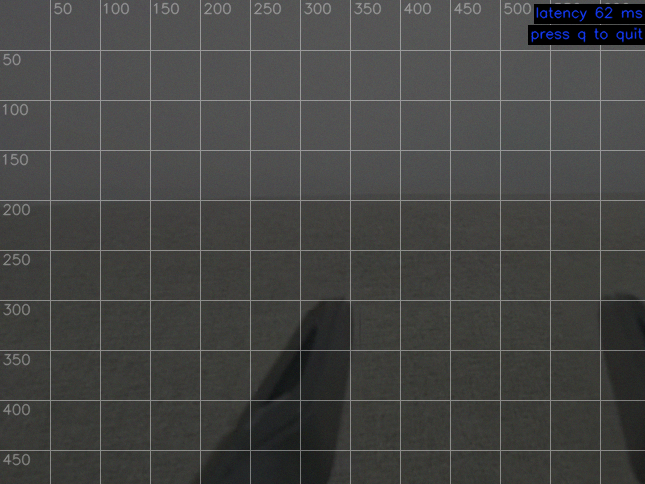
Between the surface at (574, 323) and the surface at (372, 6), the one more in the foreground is the surface at (574, 323).
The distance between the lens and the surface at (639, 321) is 87 millimetres.
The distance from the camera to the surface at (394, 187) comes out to 607 millimetres.
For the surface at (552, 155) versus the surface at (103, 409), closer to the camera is the surface at (103, 409).
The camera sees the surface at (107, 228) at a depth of 411 millimetres.
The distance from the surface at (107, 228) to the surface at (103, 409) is 165 millimetres.
